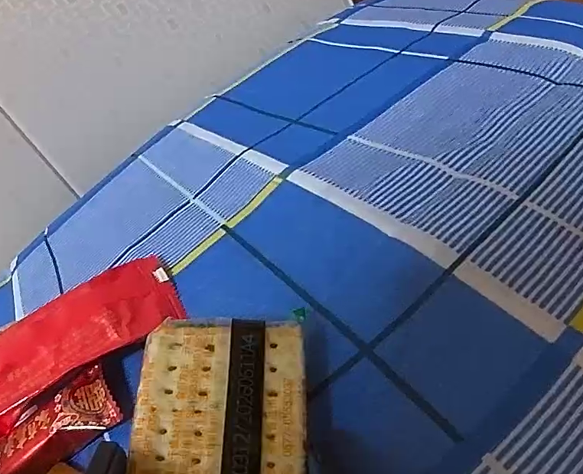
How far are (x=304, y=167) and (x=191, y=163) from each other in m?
0.094

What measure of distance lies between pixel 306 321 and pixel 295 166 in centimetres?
10.4

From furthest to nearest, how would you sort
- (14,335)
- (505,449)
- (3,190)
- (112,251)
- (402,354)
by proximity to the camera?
(3,190) → (112,251) → (14,335) → (402,354) → (505,449)

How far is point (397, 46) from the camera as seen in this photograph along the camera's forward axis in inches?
12.33

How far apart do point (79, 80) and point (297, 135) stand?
22.7 cm

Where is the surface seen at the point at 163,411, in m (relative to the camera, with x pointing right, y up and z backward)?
(-0.033, -0.046, -0.114)

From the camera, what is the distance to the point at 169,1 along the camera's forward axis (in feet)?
1.281

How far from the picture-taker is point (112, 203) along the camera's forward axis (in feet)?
1.044

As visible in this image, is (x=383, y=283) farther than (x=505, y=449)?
Yes

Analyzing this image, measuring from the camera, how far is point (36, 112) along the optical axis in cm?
36.0

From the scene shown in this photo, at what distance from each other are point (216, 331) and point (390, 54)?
250mm

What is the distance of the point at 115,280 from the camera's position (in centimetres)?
21.4

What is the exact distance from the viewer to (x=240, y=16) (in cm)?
43.2

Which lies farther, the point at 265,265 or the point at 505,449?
the point at 265,265

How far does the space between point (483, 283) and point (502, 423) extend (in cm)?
4.9

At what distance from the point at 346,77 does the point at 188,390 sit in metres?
0.247

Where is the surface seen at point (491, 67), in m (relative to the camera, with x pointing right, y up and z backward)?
(0.118, 0.101, -0.244)

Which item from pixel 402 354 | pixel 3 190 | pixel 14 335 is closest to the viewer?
pixel 402 354

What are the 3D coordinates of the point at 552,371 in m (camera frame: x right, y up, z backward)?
(0.075, -0.033, -0.114)

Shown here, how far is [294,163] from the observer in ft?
0.814

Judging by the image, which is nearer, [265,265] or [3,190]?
[265,265]

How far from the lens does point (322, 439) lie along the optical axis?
12.8cm

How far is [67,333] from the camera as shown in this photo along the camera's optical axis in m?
0.188
